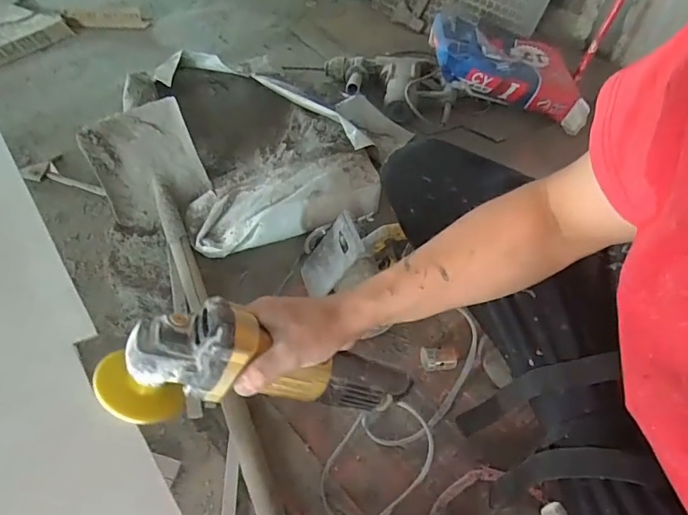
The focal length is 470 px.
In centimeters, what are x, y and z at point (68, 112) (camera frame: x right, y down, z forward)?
(-71.0, -37.4, 121.3)

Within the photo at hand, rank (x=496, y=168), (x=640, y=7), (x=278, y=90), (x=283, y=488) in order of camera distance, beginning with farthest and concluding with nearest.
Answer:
(x=640, y=7) → (x=278, y=90) → (x=283, y=488) → (x=496, y=168)

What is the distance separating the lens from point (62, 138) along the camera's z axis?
1.21m

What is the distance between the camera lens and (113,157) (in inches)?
40.72

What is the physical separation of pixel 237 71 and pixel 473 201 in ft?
3.24

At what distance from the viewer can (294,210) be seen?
921 millimetres

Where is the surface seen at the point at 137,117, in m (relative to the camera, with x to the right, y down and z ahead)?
(-0.464, -0.315, 1.056)

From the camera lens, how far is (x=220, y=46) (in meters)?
1.58

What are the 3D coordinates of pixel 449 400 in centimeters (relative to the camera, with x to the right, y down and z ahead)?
(17.2, 23.3, 76.8)

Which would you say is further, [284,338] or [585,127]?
[585,127]

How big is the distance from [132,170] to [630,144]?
987mm

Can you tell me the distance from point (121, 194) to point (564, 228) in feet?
2.97

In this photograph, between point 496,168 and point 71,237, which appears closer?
point 496,168

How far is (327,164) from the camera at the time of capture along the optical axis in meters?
0.97

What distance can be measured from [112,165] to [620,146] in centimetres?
100.1

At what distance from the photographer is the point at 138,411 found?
387 mm

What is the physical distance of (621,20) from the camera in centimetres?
145.8

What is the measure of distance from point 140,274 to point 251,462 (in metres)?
0.44

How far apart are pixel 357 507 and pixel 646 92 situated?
608mm

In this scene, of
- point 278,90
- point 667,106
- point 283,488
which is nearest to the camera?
point 667,106

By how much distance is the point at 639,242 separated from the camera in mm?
308

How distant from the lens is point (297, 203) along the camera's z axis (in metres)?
0.92

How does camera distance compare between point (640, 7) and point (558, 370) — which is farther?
point (640, 7)
